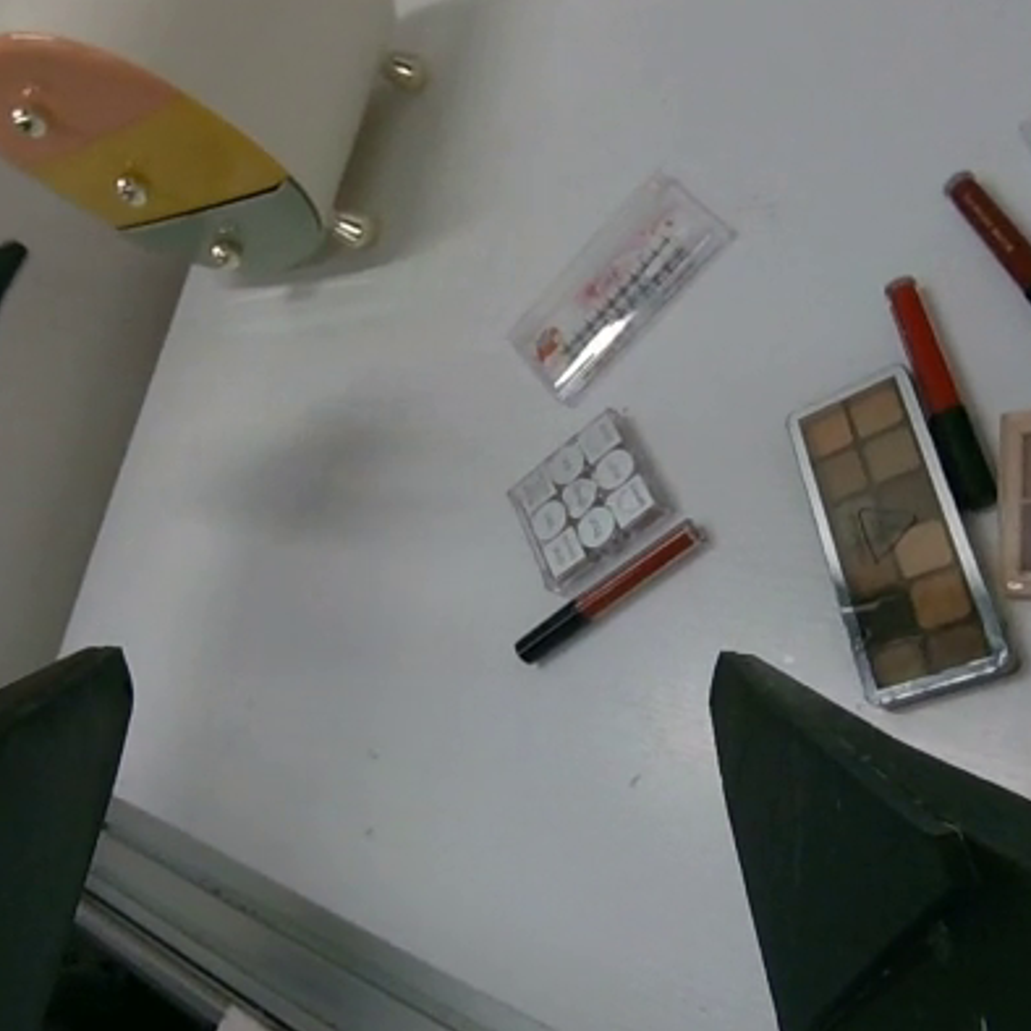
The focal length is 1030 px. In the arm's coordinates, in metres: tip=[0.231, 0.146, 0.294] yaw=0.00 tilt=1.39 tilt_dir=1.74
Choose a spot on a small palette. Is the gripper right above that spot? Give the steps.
Small palette: pixel (592, 503)
Going straight down, the gripper lands at: (1012, 876)
Gap right in the image ≈ -0.146 m
Gap up in the image ≈ 0.183 m
Image right, in the arm's axes = (cos(yaw), sin(yaw)) = (cos(0.00), sin(0.00)) = (1.000, 0.000)
Image up, in the arm's axes = (-sin(yaw), cos(yaw)) = (0.000, 1.000)
Move = gap right × image right + gap up × image up = -0.146 × (1.000, 0.000) + 0.183 × (0.000, 1.000) = (-0.146, 0.183) m
Target = tip + move = (0.231, 0.146) + (-0.146, 0.183) = (0.085, 0.329) m
Distance to move = √((-0.146)² + 0.183²) = 0.234 m
Lined up (within 0.02 m)? 0.234 ≥ 0.02, so no
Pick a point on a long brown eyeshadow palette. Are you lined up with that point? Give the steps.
Long brown eyeshadow palette: pixel (917, 608)
Going straight down, the gripper lands at: (1012, 876)
Gap right in the image ≈ -0.011 m
Gap up in the image ≈ 0.095 m
Image right, in the arm's axes = (cos(yaw), sin(yaw)) = (cos(0.00), sin(0.00)) = (1.000, 0.000)
Image up, in the arm's axes = (-sin(yaw), cos(yaw)) = (0.000, 1.000)
Move = gap right × image right + gap up × image up = -0.011 × (1.000, 0.000) + 0.095 × (0.000, 1.000) = (-0.011, 0.095) m
Target = tip + move = (0.231, 0.146) + (-0.011, 0.095) = (0.220, 0.241) m
Distance to move = √((-0.011)² + 0.095²) = 0.096 m
Lined up (within 0.02 m)? 0.096 ≥ 0.02, so no
